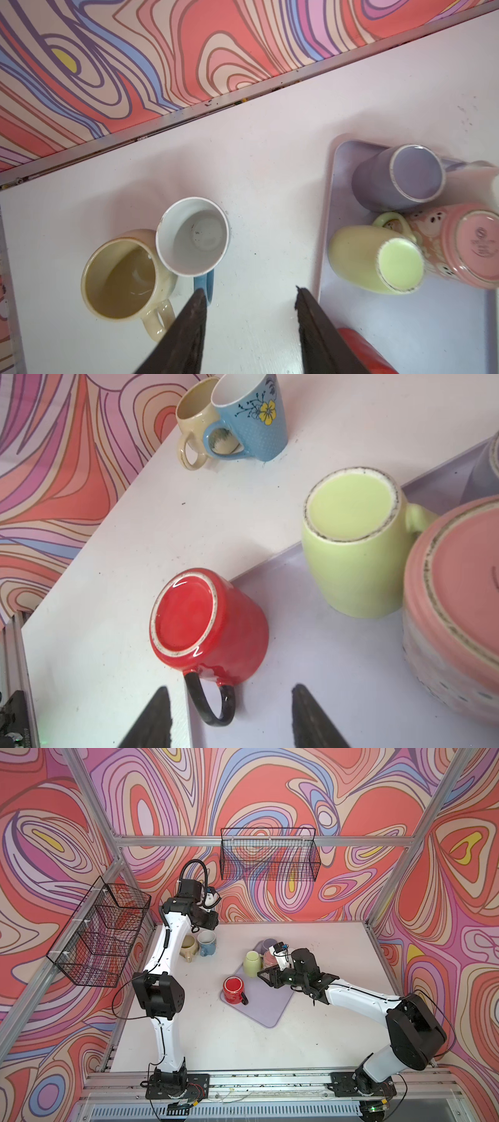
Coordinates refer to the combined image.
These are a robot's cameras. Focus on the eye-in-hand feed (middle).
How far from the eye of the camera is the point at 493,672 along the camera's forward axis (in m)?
0.103

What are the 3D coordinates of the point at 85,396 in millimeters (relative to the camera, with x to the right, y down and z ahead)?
(-331, -310, 479)

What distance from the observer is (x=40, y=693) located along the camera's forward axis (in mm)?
383

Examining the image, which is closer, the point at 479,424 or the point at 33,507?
the point at 479,424

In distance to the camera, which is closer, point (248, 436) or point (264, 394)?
point (264, 394)

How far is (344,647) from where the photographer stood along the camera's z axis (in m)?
0.234

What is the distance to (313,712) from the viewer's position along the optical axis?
8.0cm

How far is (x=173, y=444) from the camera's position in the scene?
536 millimetres

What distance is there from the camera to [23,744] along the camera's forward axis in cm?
34.0

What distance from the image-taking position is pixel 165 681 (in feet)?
0.977

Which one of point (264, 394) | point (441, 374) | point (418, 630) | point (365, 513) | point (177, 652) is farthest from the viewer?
point (441, 374)

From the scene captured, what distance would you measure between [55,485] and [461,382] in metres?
0.670

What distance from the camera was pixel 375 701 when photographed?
210 mm

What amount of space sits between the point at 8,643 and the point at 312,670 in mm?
610

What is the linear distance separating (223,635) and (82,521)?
1.751ft

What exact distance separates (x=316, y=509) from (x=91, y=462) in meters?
0.552

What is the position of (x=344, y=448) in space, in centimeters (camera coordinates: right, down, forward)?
(11.6, -13.2, 33.0)
